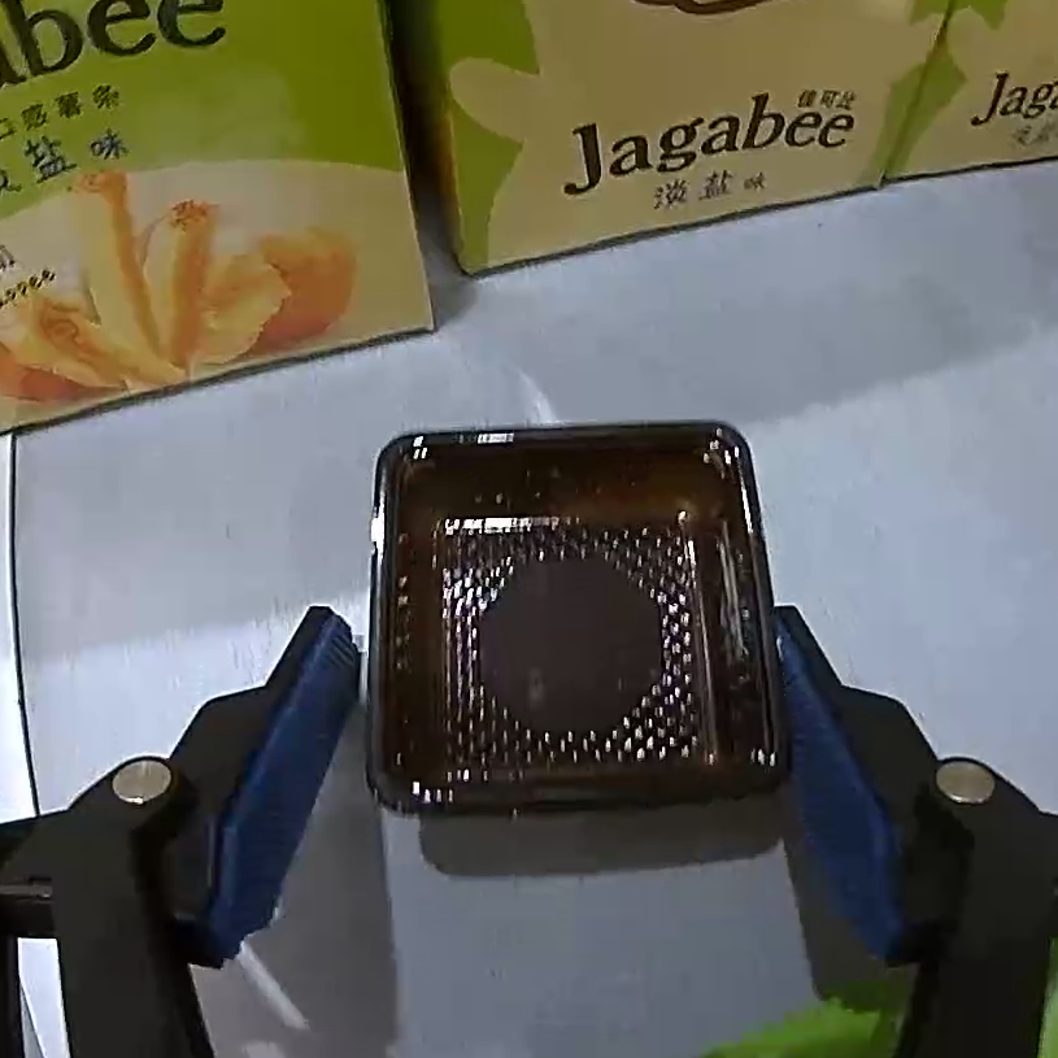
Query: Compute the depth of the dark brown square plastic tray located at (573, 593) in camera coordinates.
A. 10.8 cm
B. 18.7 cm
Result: A.
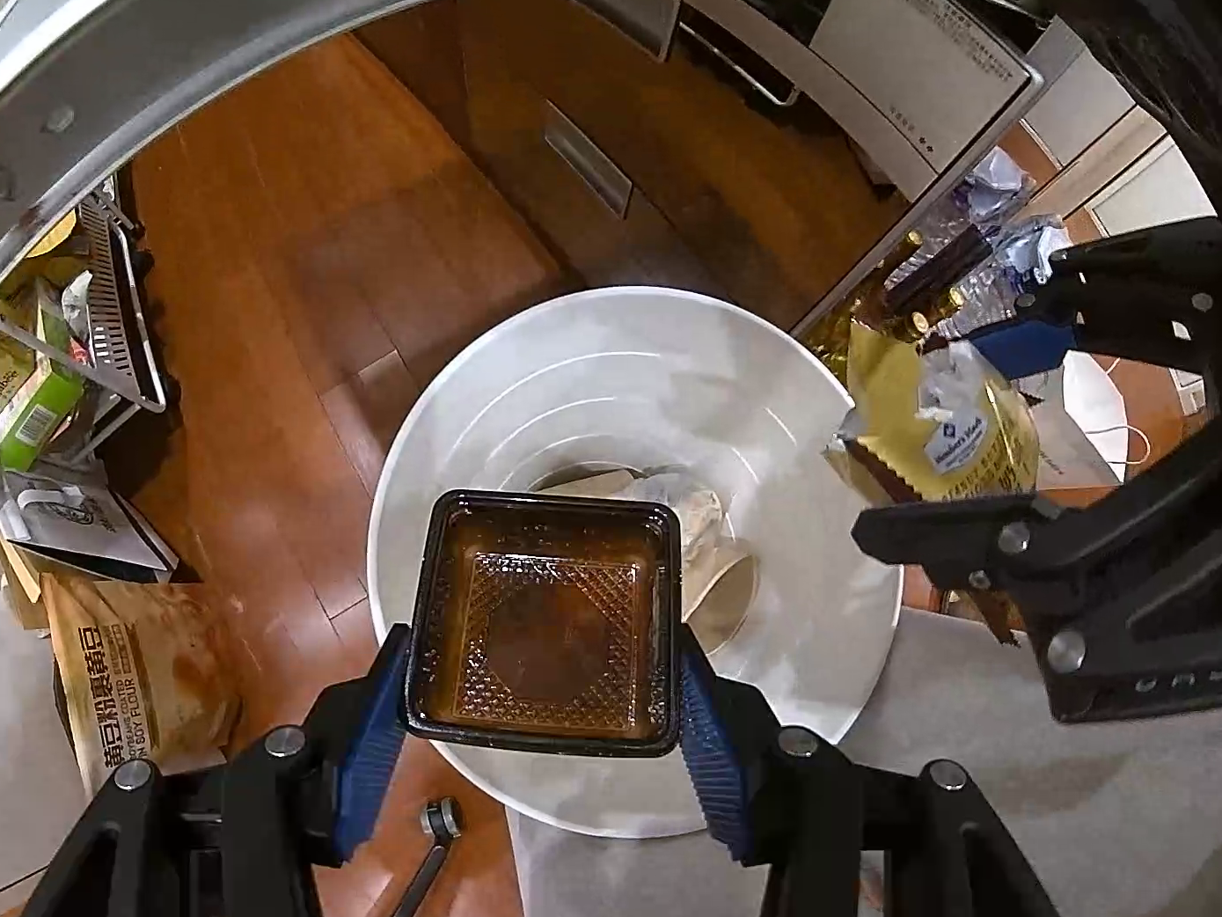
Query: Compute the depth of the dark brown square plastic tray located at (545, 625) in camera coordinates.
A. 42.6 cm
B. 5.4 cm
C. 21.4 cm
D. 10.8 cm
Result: D.
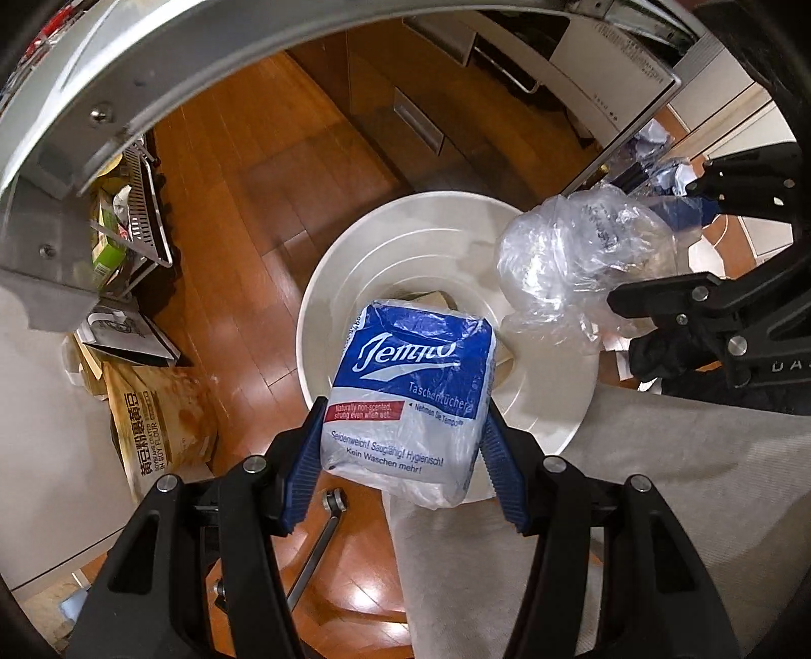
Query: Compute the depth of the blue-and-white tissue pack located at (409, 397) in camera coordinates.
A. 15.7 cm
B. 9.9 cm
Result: B.
